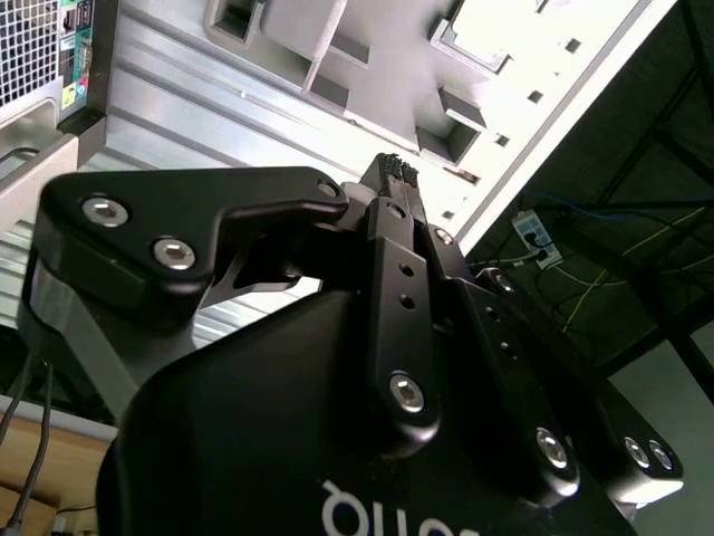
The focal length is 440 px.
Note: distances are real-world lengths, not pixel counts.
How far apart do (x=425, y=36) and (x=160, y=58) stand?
19.5 cm

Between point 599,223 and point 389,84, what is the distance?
1.228 metres

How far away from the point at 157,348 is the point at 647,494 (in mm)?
100

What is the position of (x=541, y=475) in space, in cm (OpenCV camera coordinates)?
(3.0, 3.4, 7.0)

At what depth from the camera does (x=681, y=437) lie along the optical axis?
141.7 cm

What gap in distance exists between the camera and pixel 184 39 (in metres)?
0.317

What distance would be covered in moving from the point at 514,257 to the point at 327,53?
125.7cm

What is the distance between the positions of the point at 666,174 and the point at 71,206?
1485 mm

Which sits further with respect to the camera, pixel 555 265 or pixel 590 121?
pixel 555 265

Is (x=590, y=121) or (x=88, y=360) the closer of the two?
(x=88, y=360)

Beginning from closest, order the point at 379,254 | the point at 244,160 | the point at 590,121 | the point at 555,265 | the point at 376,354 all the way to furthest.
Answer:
1. the point at 376,354
2. the point at 379,254
3. the point at 244,160
4. the point at 590,121
5. the point at 555,265

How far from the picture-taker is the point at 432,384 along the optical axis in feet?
0.249

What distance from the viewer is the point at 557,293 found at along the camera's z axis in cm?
151.5

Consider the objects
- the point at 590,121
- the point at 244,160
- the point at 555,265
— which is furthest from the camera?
the point at 555,265

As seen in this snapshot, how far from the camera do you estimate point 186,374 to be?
2.48 inches

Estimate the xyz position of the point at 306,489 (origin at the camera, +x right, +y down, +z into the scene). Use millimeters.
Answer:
(-6, 30, 58)

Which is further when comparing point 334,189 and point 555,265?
point 555,265

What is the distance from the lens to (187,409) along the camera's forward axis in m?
0.059

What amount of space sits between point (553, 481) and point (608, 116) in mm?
1309

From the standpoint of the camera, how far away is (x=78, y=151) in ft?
1.046

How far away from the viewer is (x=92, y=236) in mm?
70

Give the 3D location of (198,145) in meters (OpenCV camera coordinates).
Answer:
(-0.131, -0.101, 0.369)

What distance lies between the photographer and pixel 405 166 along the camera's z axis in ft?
0.574
